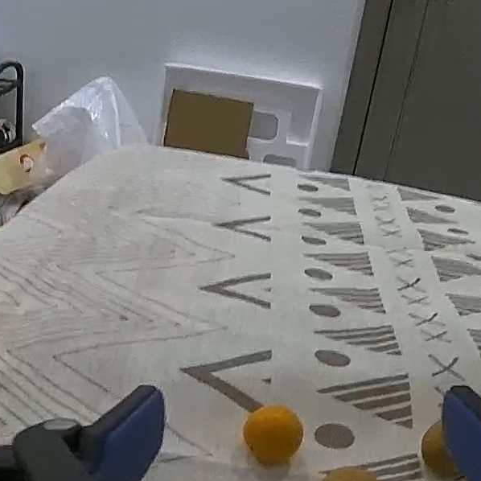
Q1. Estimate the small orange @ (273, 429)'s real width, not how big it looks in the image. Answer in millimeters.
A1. Approximately 25 millimeters.

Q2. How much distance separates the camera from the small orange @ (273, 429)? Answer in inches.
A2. Approximately 9.6 inches.

